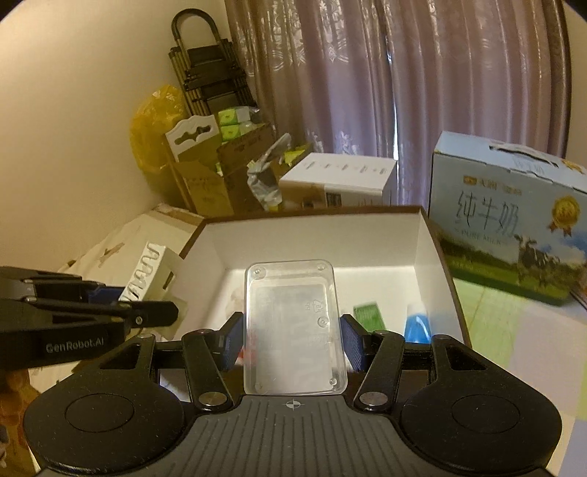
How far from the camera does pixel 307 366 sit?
0.390 ft

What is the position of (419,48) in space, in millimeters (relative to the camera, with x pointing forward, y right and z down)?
(869, 563, -909)

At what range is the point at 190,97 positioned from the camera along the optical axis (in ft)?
4.48

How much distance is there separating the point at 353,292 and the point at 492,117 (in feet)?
3.60

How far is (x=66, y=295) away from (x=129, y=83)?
1.58 m

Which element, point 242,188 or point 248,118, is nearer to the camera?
point 242,188

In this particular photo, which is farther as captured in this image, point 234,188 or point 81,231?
point 81,231

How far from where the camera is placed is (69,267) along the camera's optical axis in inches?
47.06

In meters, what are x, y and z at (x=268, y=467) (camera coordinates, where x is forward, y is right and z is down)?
(0.037, -0.004, 0.037)

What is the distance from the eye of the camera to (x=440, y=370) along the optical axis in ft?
0.21

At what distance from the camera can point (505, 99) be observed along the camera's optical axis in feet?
2.43

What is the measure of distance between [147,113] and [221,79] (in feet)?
1.98

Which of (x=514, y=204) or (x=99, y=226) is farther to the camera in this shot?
(x=99, y=226)

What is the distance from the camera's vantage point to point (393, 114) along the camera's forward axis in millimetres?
1137

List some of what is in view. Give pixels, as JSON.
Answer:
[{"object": "open brown box", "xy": [446, 264]}, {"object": "clear rigid plastic case", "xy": [294, 327]}]

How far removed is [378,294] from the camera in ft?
1.30

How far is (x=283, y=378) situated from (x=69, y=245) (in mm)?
1664

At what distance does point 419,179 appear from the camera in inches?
50.21
